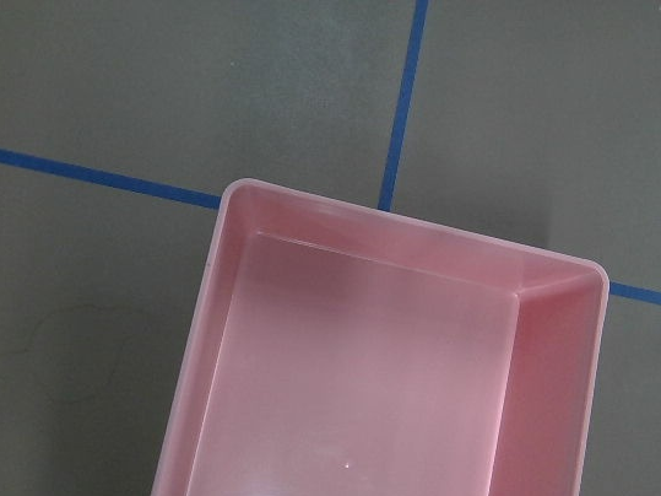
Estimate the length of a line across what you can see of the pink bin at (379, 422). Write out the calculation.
True size: about 24.5 cm
Edges: (179, 381), (579, 473)
Size in the image = sqrt((579 - 179)^2 + (473 - 381)^2) = 410 px
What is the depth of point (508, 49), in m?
0.475
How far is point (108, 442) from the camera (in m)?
0.401
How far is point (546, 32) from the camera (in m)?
0.482
